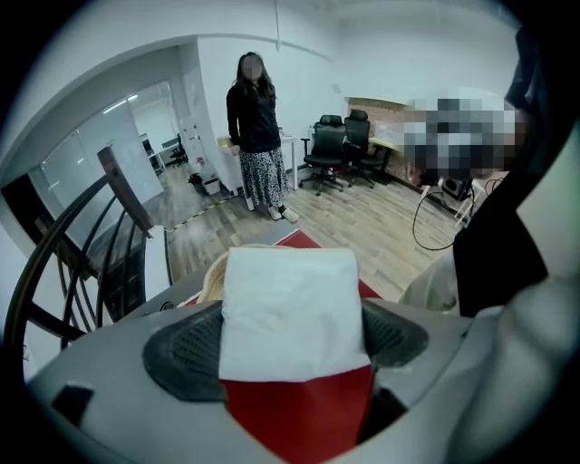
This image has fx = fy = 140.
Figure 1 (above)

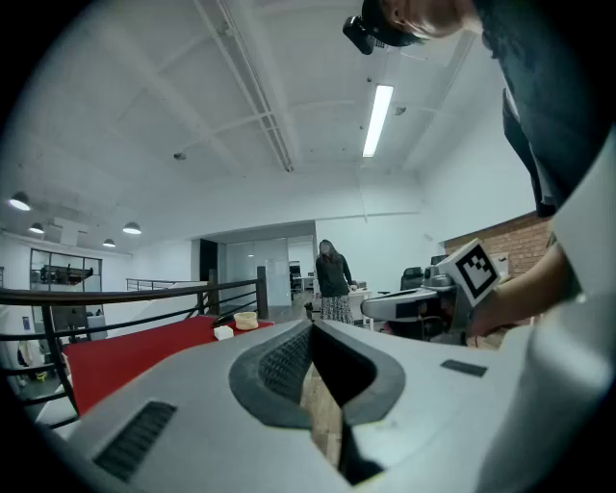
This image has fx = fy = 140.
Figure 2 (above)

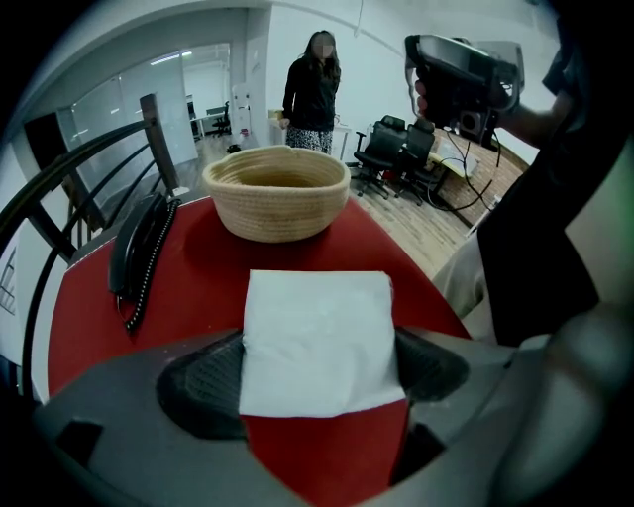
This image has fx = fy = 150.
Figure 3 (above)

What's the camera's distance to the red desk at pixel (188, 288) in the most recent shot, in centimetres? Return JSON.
{"answer_cm": 15}
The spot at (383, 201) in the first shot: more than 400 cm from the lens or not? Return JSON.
{"answer": false}
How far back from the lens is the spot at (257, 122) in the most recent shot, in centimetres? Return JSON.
{"answer_cm": 171}
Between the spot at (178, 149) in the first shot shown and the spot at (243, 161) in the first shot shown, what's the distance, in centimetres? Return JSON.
{"answer_cm": 532}
